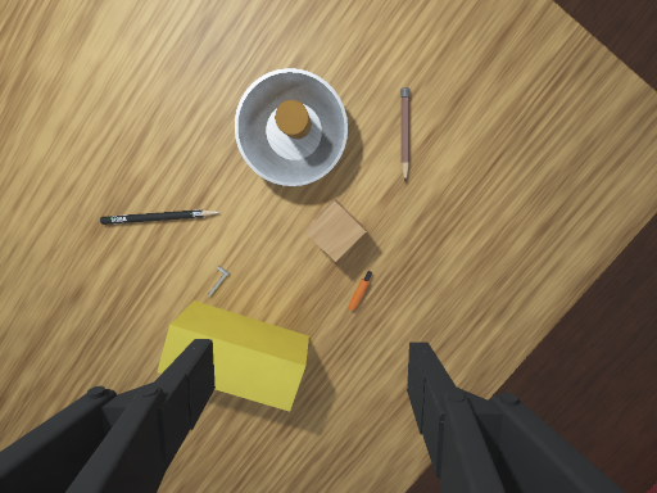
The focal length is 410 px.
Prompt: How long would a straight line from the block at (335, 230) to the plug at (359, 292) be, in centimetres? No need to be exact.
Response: about 8 cm

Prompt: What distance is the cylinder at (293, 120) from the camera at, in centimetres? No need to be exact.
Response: about 36 cm

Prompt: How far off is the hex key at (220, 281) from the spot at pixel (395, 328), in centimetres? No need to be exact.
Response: about 20 cm

